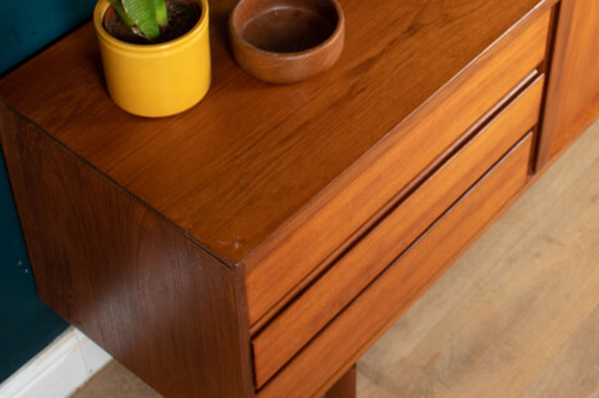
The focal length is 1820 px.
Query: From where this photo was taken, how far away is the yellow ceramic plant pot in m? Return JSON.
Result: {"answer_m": 2.27}
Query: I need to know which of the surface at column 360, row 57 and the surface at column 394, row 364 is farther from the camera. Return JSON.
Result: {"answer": "surface at column 394, row 364"}
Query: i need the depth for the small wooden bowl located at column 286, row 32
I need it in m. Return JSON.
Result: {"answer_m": 2.44}
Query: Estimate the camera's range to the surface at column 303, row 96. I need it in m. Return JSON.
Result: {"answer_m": 2.37}
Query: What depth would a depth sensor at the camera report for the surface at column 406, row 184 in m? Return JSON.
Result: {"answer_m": 2.48}
